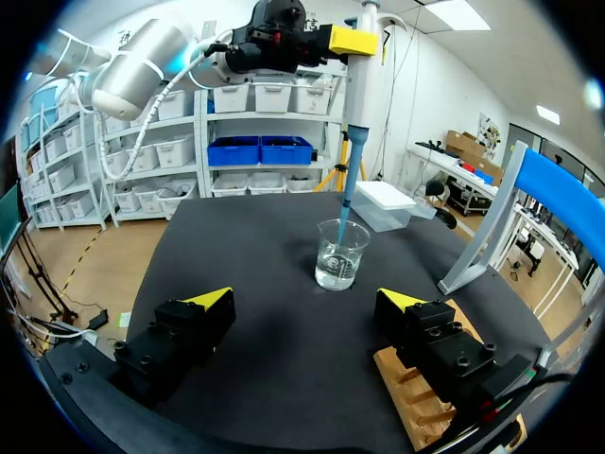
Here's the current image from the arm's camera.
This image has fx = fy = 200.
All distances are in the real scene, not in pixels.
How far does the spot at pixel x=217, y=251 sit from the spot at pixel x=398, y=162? 272.7 centimeters
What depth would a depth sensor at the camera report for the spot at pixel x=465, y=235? 192.7 centimeters
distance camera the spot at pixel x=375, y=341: 19.7 centimeters
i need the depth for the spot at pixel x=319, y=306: 24.1 centimeters
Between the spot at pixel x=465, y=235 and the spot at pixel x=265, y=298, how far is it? 266.2 centimeters
